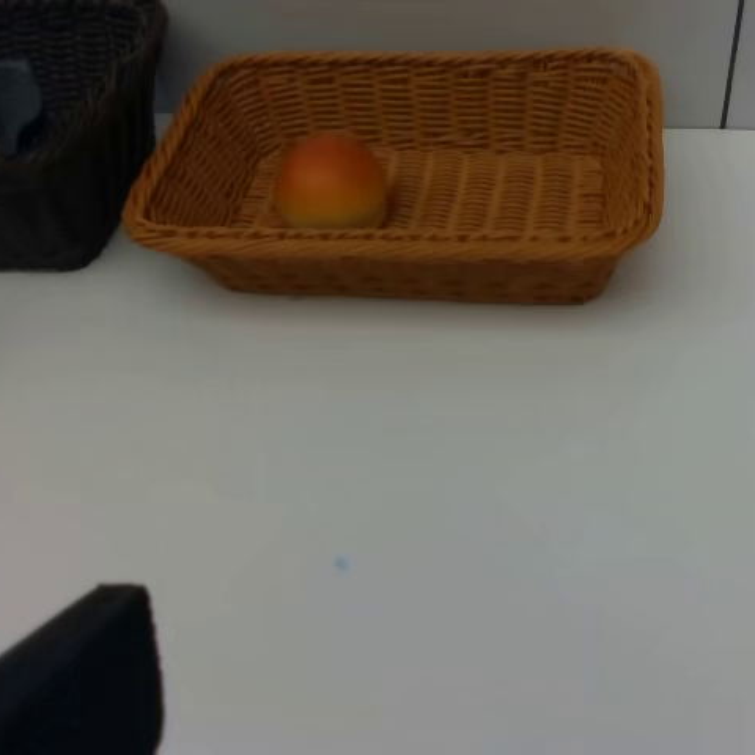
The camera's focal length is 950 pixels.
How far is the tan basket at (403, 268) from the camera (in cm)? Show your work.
Actual size ≈ 30.0 cm
Edge pixels: (140, 176), (662, 176)
Size in the image = 662 - 140 = 522 px
Depth = focal length · actual size / size in the image = 950 · 30.0 / 522 = 54.6 cm
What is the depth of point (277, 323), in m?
0.564
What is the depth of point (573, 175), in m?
0.640
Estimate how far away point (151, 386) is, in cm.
53.3
